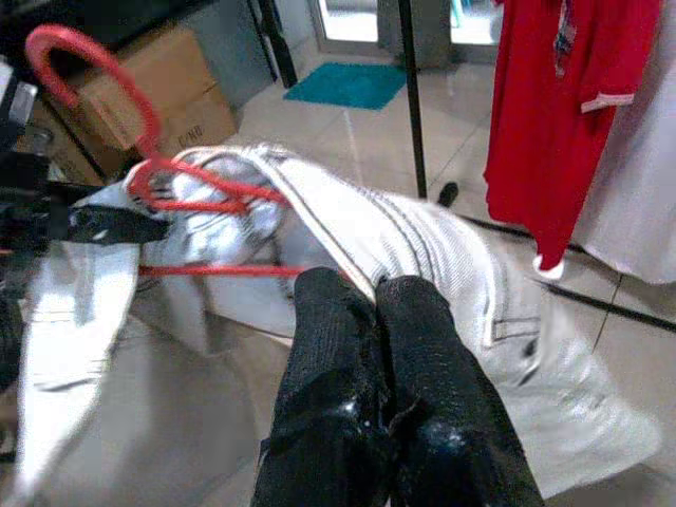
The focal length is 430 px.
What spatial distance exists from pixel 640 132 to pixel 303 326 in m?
0.711

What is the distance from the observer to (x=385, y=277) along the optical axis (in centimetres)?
10.2

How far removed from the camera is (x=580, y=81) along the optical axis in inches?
23.41

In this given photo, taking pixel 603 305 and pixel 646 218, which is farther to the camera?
pixel 603 305

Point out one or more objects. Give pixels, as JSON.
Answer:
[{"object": "red hanger", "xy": [158, 181]}]

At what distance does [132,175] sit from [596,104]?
57.7cm

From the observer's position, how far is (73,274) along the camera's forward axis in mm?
207

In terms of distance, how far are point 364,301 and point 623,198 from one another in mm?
760

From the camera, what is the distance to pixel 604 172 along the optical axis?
0.703 meters

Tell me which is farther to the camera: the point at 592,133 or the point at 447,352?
the point at 592,133

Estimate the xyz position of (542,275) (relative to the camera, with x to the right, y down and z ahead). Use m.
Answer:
(0.476, 0.060, 0.978)

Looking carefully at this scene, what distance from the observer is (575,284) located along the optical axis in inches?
37.31

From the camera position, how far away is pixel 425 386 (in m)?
0.060

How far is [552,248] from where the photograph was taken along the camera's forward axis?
33.40 inches

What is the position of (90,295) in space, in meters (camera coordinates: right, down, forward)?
(-0.119, 0.022, 0.205)

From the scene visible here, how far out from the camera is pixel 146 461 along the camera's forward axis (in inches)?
33.87

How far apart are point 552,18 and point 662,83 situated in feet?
0.584

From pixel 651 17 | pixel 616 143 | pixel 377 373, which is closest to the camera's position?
pixel 377 373
